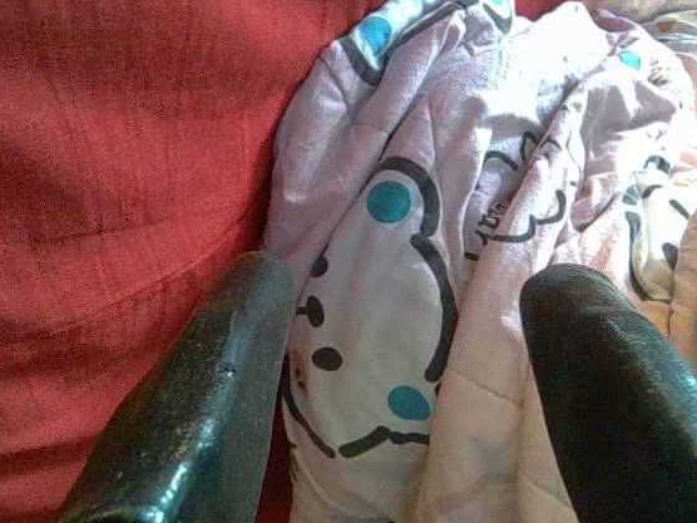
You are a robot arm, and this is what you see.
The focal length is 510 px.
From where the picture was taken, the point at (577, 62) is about 0.356 m away.
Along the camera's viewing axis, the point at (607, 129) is 0.351 m out.
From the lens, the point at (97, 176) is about 0.198 m away.
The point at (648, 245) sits 0.298 m from the camera.
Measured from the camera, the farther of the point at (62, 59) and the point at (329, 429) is the point at (329, 429).
